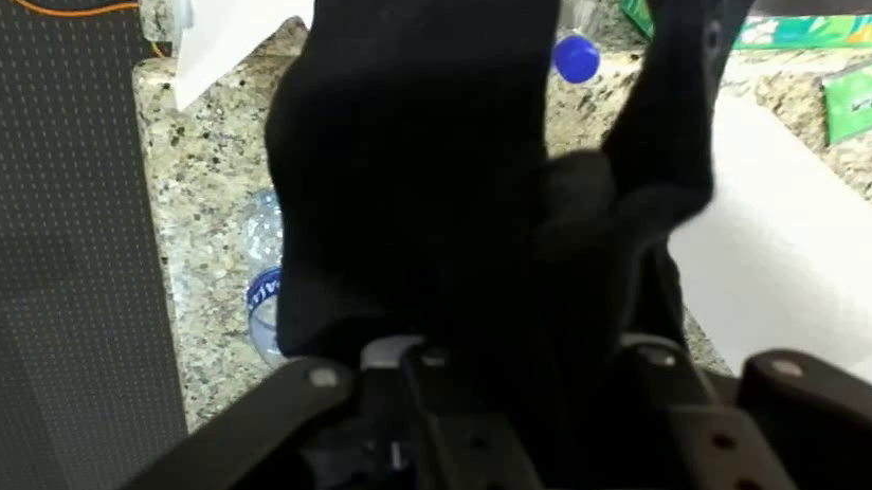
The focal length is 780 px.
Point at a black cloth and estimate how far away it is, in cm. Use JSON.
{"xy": [471, 242], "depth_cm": 13.5}
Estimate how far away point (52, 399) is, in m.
2.265
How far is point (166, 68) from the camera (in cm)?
59.7
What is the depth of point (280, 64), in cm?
60.0
